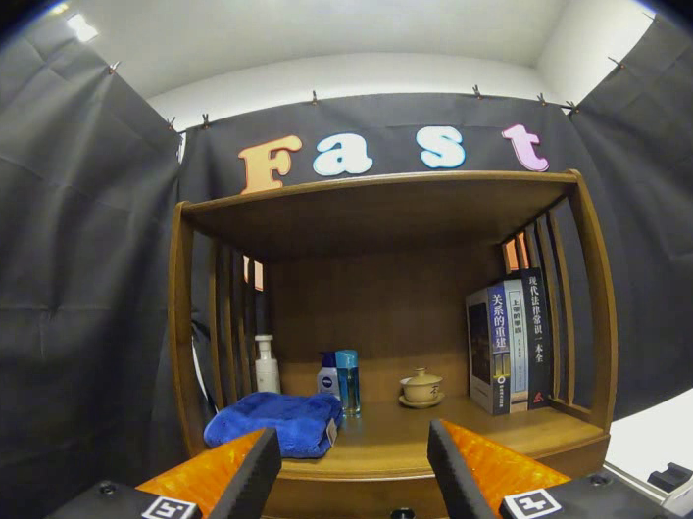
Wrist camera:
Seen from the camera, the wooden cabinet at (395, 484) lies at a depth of 27.1 cm.
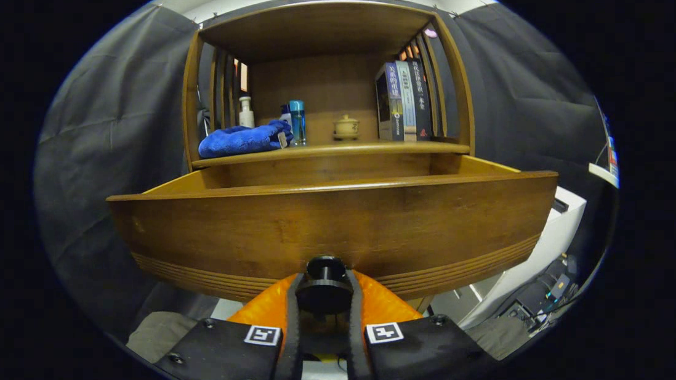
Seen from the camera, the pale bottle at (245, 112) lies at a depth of 53.1 cm.
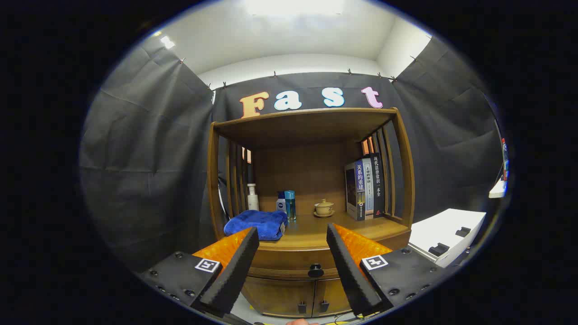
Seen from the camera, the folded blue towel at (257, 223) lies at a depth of 40.3 cm.
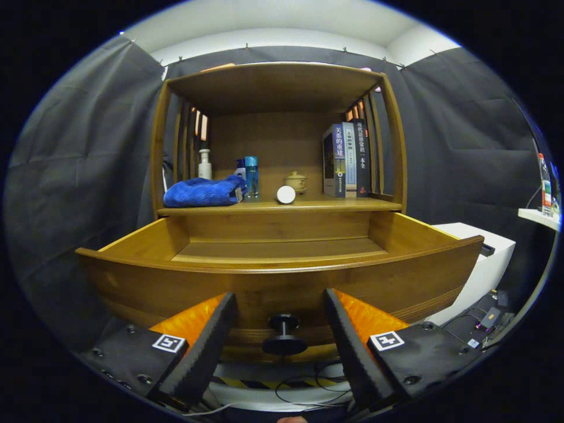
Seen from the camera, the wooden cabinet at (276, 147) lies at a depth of 69.6 cm.
